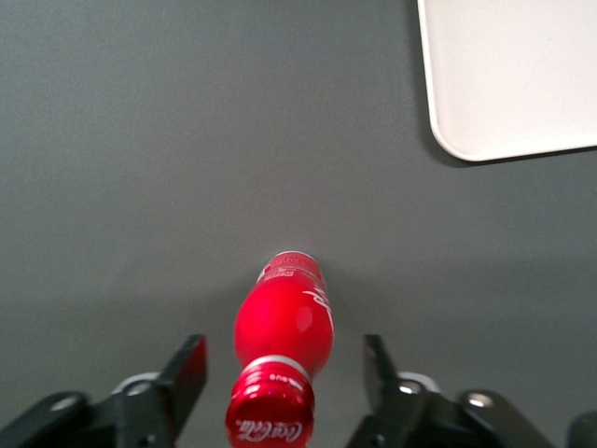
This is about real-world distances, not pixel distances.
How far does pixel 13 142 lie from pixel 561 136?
427mm

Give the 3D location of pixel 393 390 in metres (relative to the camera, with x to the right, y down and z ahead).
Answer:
(0.026, 0.047, 0.101)

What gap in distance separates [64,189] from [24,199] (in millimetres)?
33

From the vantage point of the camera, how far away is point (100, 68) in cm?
27.2

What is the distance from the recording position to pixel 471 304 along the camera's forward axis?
293 mm

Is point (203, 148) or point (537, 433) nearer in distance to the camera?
point (537, 433)

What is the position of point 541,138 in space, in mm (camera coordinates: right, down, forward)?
(188, -68, 280)

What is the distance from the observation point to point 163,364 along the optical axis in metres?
0.293

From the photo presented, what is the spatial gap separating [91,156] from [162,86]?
7.8 centimetres

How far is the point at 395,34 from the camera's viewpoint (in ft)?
0.893

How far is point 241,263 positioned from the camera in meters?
0.287

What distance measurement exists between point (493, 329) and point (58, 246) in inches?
14.16

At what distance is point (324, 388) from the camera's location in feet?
0.972

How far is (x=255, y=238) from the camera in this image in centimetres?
28.5

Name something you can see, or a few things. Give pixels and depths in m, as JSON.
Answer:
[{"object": "coke bottle", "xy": [283, 344], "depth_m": 0.143}, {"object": "tray", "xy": [507, 75], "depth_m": 0.275}]

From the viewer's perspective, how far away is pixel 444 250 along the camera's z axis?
288 mm

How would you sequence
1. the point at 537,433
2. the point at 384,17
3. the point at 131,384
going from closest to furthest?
the point at 537,433 → the point at 131,384 → the point at 384,17
